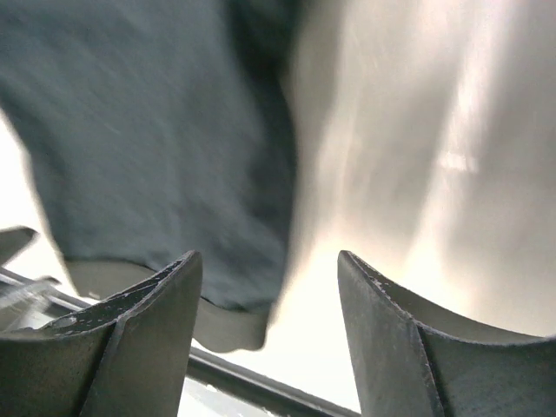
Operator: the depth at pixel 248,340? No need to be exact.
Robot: Its depth is about 0.23 m.
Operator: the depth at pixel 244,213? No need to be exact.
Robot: Its depth is about 0.18 m.
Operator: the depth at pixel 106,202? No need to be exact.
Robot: Its depth is about 0.21 m.
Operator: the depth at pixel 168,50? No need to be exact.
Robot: Its depth is about 0.16 m.
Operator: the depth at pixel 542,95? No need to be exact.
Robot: Its depth is about 0.12 m.
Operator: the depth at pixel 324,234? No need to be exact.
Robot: Its depth is about 0.18 m.
